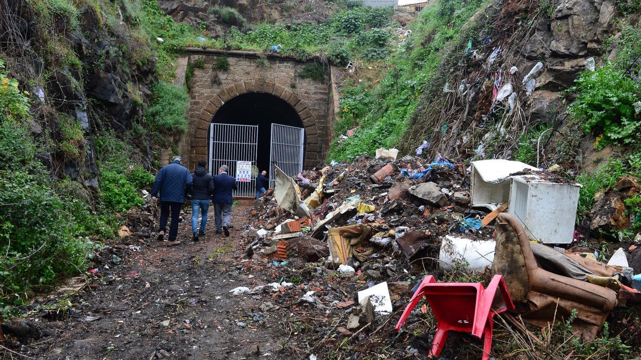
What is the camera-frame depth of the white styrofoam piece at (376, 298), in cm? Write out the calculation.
Edge pixels: (374, 285), (382, 315)
Actual span parallel to the image plane ≈ 26.4 cm
Apparent span = √((382 - 374)² + (315 - 285)²) = 31 px
Focal length ≈ 480 px
Distance from the camera = focal length × actual span / apparent span = 480 × 26.4 / 31 = 408.8 cm
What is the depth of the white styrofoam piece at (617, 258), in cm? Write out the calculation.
Edge pixels: (606, 263), (628, 263)
Actual span parallel to the image plane ≈ 17.6 cm
Apparent span = 628 - 606 = 22 px
Distance from the camera = focal length × actual span / apparent span = 480 × 17.6 / 22 = 384.0 cm
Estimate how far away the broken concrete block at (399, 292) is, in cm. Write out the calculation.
Edge pixels: (388, 284), (413, 284)
Actual span parallel to the image plane ≈ 21.8 cm
Apparent span = 413 - 388 = 25 px
Distance from the camera = focal length × actual span / apparent span = 480 × 21.8 / 25 = 418.6 cm
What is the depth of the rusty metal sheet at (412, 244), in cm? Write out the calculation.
Edge pixels: (400, 250), (425, 235)
Actual span parallel to the image plane ≈ 28.5 cm
Apparent span = √((425 - 400)² + (250 - 235)²) = 29 px
Distance from the camera = focal length × actual span / apparent span = 480 × 28.5 / 29 = 471.7 cm
